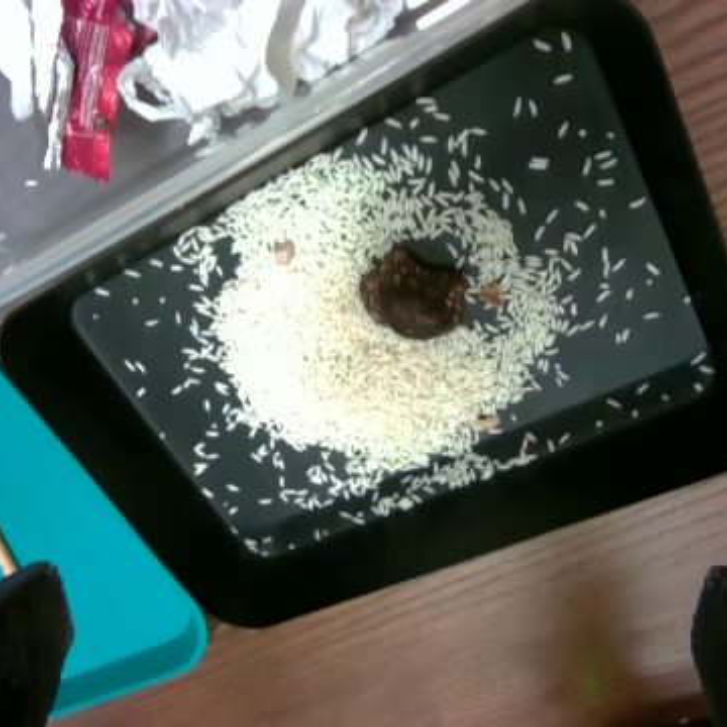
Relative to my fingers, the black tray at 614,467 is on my right.
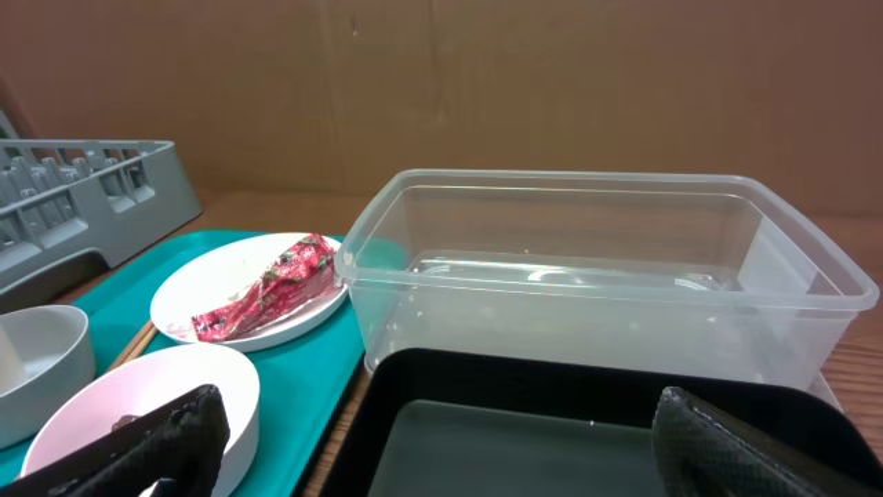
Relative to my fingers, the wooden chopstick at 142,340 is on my left.
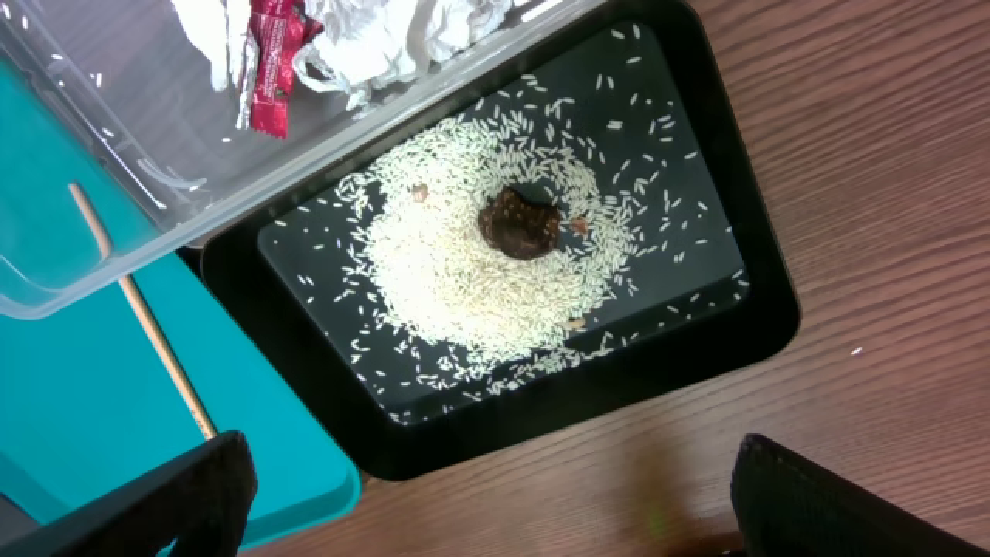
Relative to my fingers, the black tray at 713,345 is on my right.
